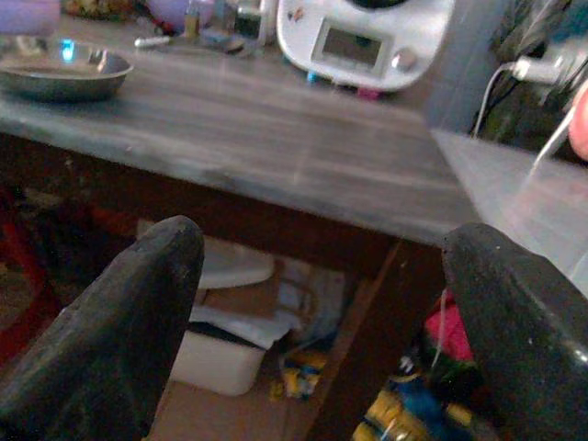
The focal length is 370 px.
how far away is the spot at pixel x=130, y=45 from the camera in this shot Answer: 54.1 centimetres
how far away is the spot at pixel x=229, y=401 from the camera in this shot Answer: 83.3 centimetres
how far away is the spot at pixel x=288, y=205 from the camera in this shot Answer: 29.6 centimetres
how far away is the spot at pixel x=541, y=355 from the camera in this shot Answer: 6.3 centimetres
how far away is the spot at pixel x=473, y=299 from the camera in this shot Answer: 8.5 centimetres
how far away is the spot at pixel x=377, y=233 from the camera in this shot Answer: 29.9 centimetres
